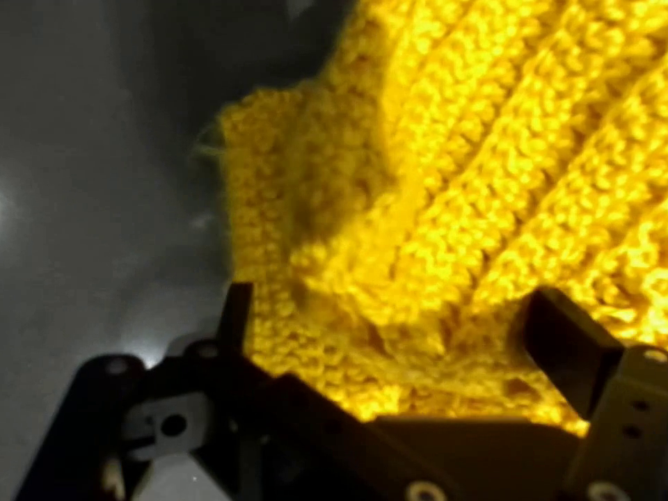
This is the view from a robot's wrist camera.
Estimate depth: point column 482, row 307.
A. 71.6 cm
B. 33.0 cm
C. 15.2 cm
C. 15.2 cm
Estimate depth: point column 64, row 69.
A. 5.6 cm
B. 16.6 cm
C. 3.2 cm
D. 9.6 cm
B. 16.6 cm
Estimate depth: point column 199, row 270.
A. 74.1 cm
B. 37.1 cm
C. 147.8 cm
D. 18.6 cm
D. 18.6 cm
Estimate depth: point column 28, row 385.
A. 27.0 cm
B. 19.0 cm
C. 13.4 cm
B. 19.0 cm
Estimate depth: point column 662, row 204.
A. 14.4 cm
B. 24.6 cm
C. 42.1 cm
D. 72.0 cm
A. 14.4 cm
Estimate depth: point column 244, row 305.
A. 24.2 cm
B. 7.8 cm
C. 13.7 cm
C. 13.7 cm
